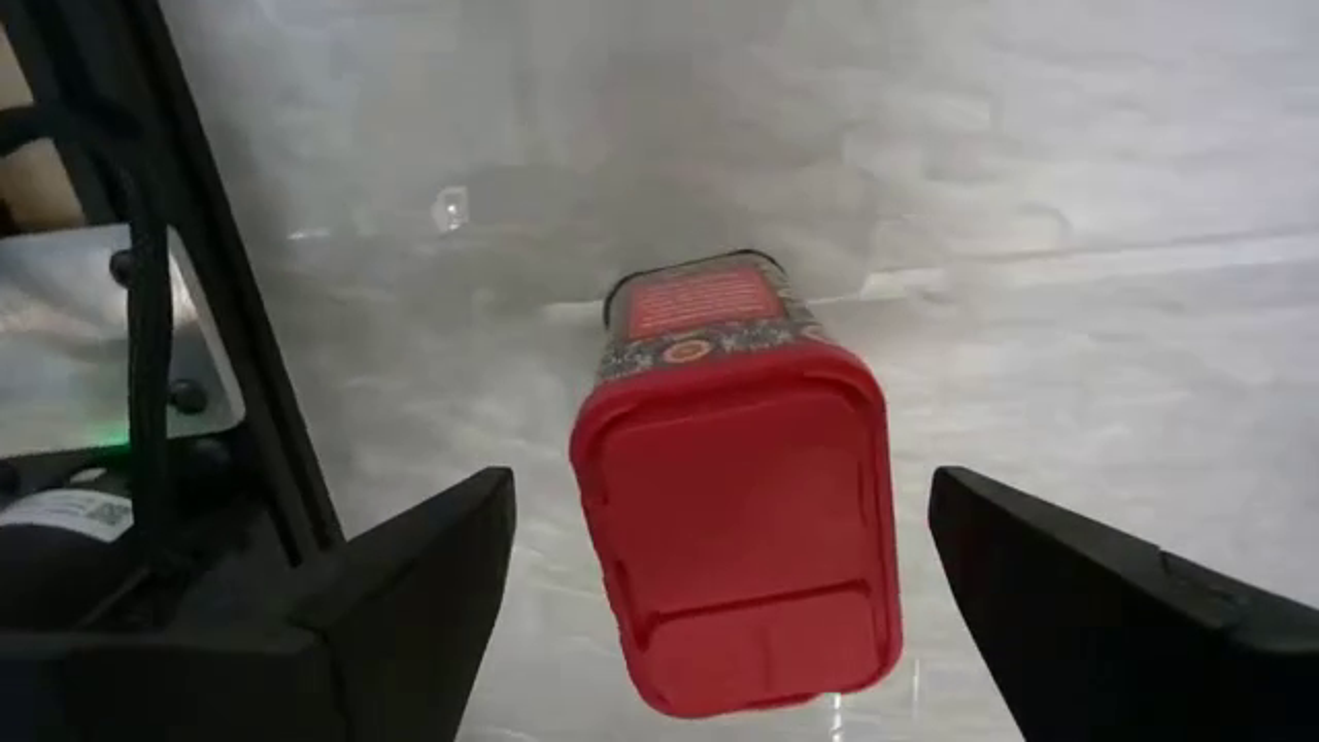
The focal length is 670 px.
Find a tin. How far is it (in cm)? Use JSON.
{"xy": [736, 501], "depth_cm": 10.6}
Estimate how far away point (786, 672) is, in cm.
11.6
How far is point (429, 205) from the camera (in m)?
0.167
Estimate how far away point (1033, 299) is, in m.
0.177
